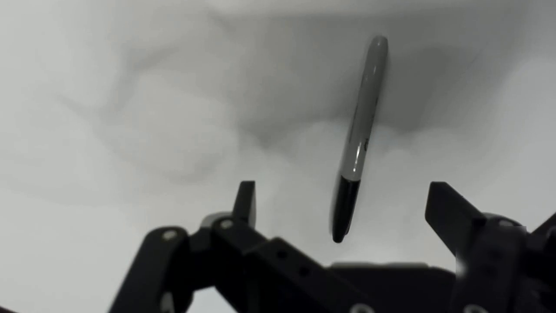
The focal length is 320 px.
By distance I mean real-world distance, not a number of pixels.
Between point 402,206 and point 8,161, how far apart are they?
0.907 ft

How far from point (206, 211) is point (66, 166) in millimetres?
100

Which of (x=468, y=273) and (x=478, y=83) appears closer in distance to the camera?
(x=468, y=273)

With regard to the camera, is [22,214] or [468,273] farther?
[22,214]

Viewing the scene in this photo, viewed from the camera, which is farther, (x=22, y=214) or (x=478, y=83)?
(x=22, y=214)

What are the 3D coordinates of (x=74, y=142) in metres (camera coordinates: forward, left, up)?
(0.213, 0.137, 0.010)

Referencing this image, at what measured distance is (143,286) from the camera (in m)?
0.09

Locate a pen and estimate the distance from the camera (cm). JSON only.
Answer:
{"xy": [364, 117], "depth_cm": 20.0}

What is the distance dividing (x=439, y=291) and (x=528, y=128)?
0.18 m

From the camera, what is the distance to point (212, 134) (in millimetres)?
209

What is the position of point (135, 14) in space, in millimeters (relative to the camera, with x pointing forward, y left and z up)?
(182, 82, 82)

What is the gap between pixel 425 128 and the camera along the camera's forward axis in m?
0.21

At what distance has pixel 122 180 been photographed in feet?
0.73

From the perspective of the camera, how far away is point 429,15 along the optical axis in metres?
0.18

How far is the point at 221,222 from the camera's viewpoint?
115 millimetres

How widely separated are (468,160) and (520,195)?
5.1cm

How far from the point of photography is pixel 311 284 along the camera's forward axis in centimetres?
7.9

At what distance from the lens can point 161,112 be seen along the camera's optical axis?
20.4cm
